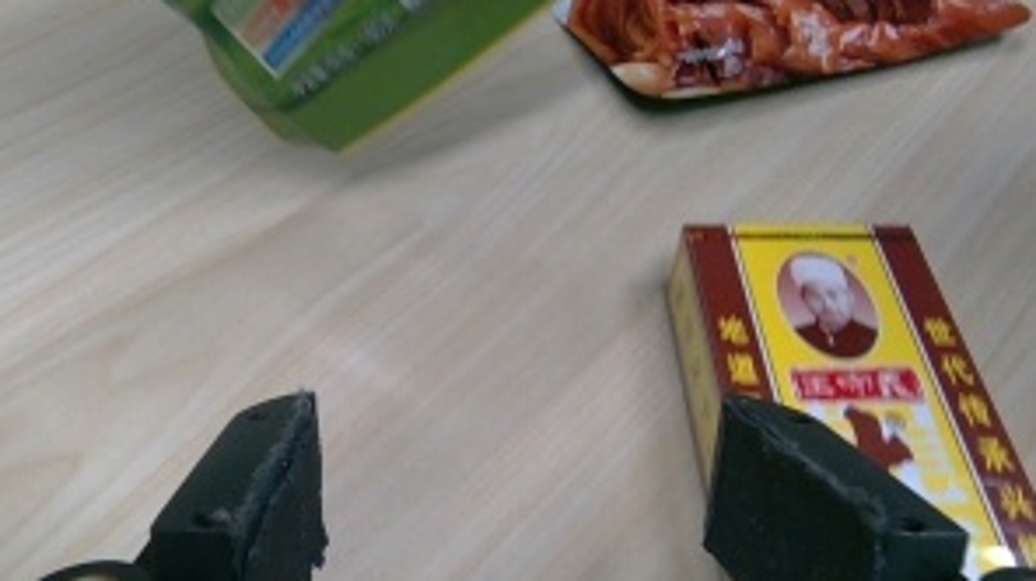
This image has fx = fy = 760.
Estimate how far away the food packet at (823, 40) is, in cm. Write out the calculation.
Actual size ≈ 15.0 cm
Opposite edges: (579, 40), (981, 40)
Size in pixels = 981 − 579 = 402 px
Distance = focal length × actual size ÷ size in pixels = 760 × 15.0 ÷ 402 = 28.4 cm
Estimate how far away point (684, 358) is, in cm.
19.1
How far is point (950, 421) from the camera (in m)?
0.16
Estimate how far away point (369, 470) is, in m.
0.18
